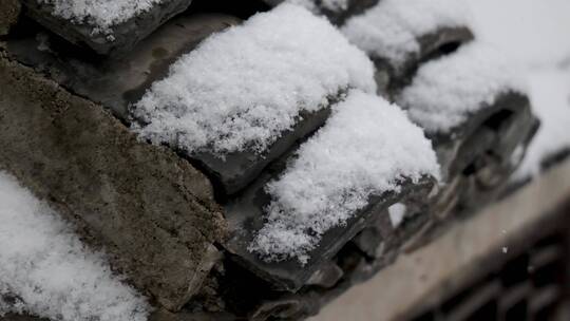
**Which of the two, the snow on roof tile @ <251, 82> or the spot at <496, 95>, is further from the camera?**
The spot at <496, 95>.

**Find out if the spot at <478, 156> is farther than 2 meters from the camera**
Nope.

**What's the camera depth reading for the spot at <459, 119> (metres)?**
1.034 meters.

